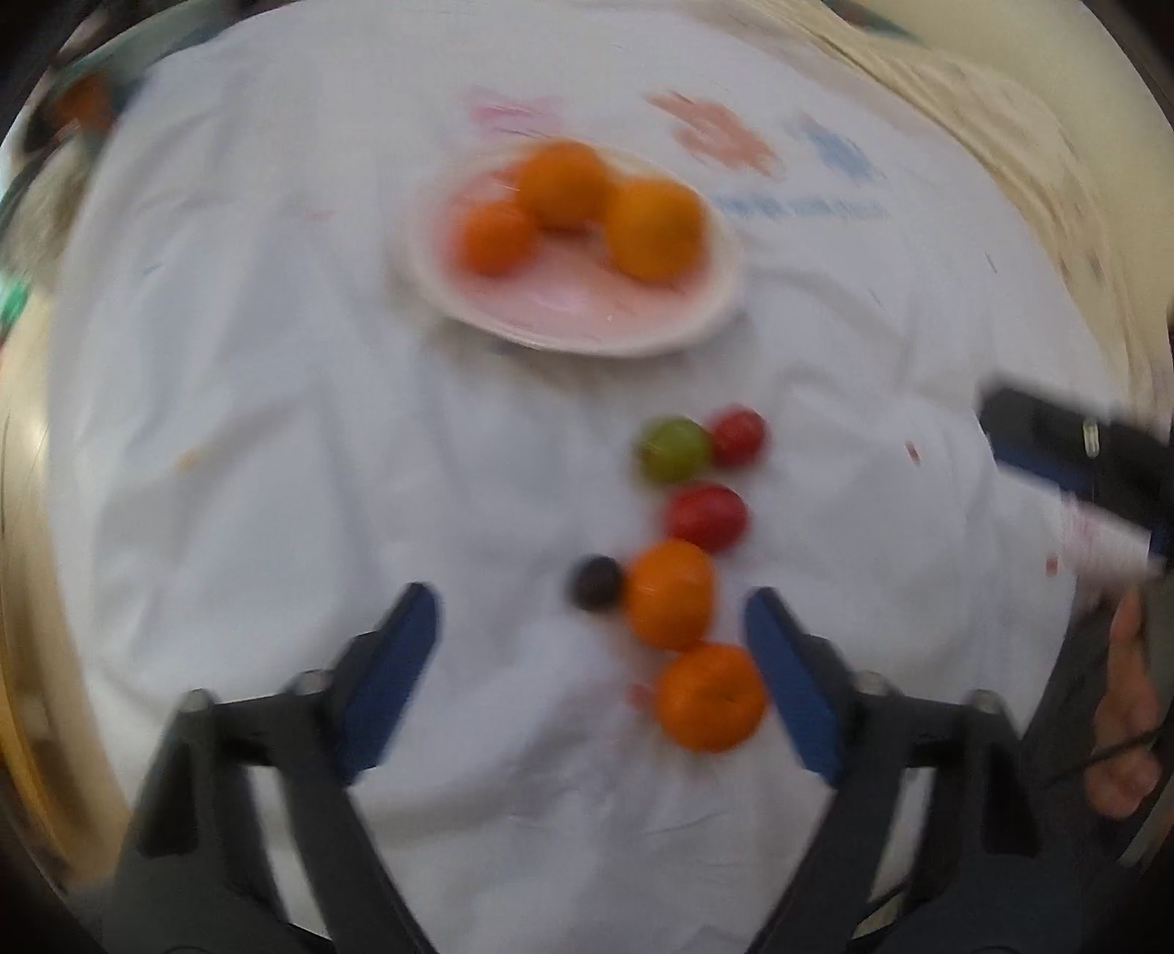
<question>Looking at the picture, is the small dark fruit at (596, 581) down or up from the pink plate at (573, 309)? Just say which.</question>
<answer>Down</answer>
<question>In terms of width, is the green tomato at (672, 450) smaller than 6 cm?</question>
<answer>Yes</answer>
